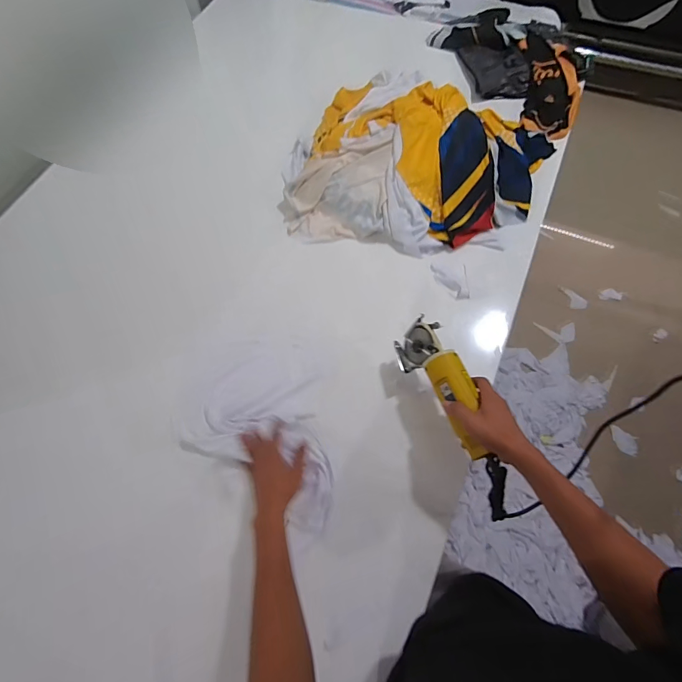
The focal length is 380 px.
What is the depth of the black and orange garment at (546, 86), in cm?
98.2
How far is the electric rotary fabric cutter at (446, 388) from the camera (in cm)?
62.2
